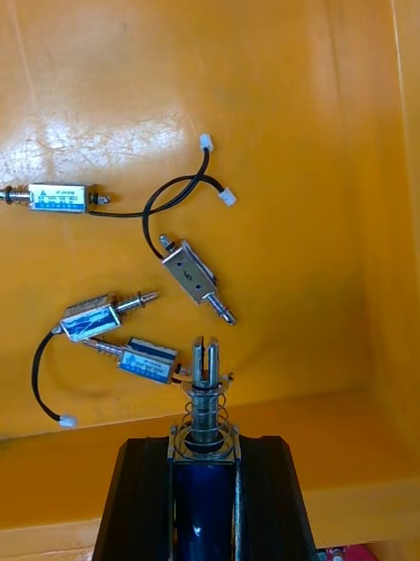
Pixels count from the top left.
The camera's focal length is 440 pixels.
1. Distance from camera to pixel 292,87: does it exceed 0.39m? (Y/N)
N
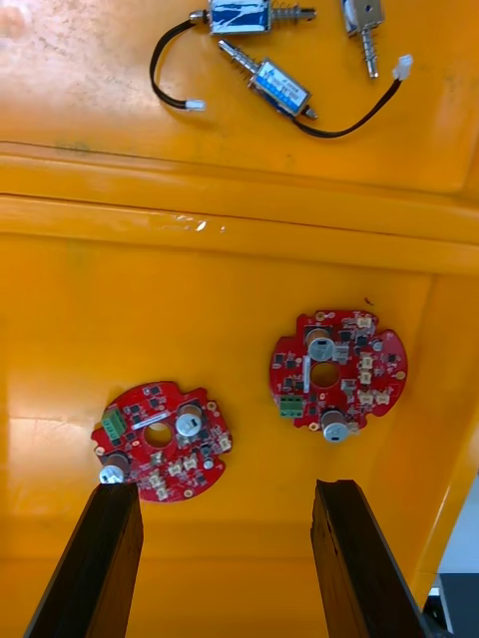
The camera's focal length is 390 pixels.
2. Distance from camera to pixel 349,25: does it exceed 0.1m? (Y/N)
Y
